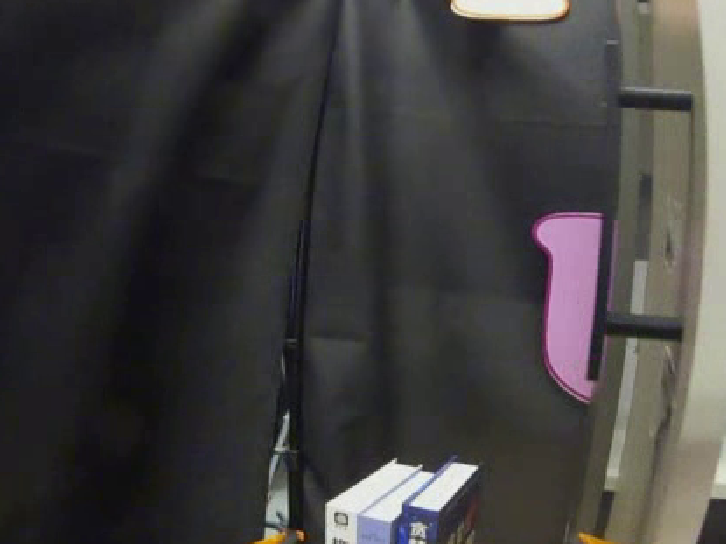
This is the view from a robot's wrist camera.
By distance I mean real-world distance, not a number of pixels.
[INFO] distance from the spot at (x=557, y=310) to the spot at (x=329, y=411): 13.6 in.
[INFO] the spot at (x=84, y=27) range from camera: 17.0 in.
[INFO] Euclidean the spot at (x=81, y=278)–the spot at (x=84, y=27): 10.7 in.
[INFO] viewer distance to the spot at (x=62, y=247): 18.4 in.
